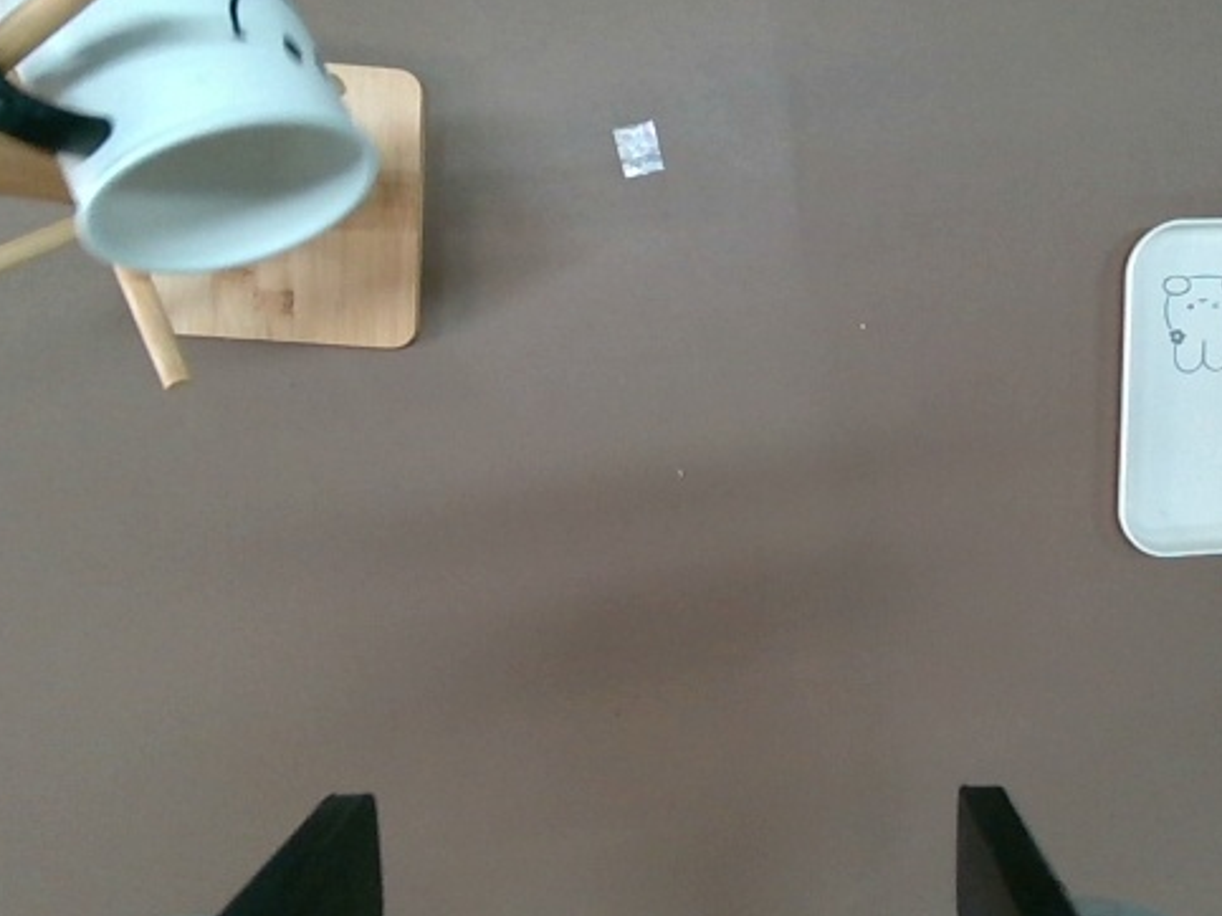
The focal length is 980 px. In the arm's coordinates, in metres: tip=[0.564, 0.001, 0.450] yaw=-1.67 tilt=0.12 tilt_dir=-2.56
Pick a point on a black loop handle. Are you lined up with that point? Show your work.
Black loop handle: pixel (16, 115)
Spot straight below the gripper: (664, 409)
Offset right in the picture ≈ -0.165 m
Offset up in the picture ≈ 0.131 m
Picture right, in the arm's axes = (cos(yaw), sin(yaw)) = (cos(-1.67), sin(-1.67)) = (-0.099, -0.995)
Picture up, in the arm's axes = (-sin(yaw), cos(yaw)) = (0.995, -0.099)
Move = offset right × picture right + offset up × picture up = -0.165 × (-0.099, -0.995) + 0.131 × (0.995, -0.099) = (0.147, 0.151) m
Goal = tip + move = (0.564, 0.001) + (0.147, 0.151) = (0.711, 0.152) m
Length of the move = √(0.147² + 0.151²) = 0.211 m
Lined up (within 0.02 m)? 0.211 ≥ 0.02, so no
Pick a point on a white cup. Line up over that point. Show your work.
White cup: pixel (269, 165)
Spot straight below the gripper: (664, 409)
Offset right in the picture ≈ -0.132 m
Offset up in the picture ≈ 0.126 m
Picture right, in the arm's axes = (cos(yaw), sin(yaw)) = (cos(-1.67), sin(-1.67)) = (-0.099, -0.995)
Picture up, in the arm's axes = (-sin(yaw), cos(yaw)) = (0.995, -0.099)
Move = offset right × picture right + offset up × picture up = -0.132 × (-0.099, -0.995) + 0.126 × (0.995, -0.099) = (0.138, 0.119) m
Goal = tip + move = (0.564, 0.001) + (0.138, 0.119) = (0.702, 0.120) m
Length of the move = √(0.138² + 0.119²) = 0.182 m
Lined up before moving (within 0.02 m)? 0.182 ≥ 0.02, so no
